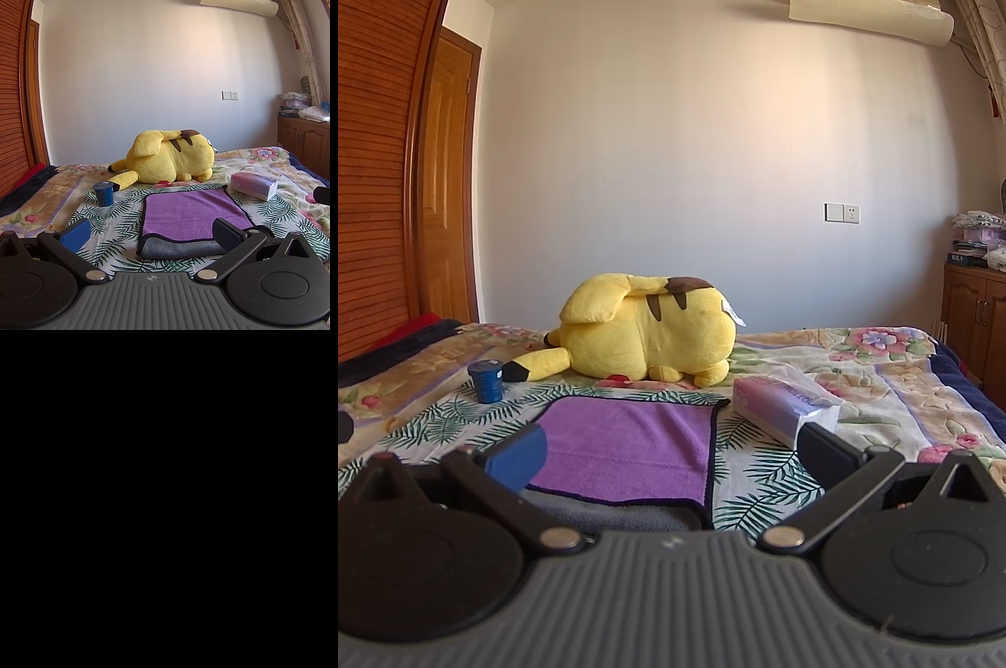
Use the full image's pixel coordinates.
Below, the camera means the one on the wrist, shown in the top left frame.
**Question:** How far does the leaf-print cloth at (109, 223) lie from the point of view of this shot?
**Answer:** about 47.7 centimetres

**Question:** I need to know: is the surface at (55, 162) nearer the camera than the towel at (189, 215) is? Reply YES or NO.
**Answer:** NO

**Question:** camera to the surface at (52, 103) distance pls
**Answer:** about 163.0 centimetres

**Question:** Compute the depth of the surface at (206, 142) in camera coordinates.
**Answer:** about 80.6 centimetres

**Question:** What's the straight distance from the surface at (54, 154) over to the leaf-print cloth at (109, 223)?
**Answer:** about 170.3 centimetres

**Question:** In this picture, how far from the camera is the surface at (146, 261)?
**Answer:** about 34.1 centimetres

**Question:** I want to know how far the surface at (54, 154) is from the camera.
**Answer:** about 179.4 centimetres

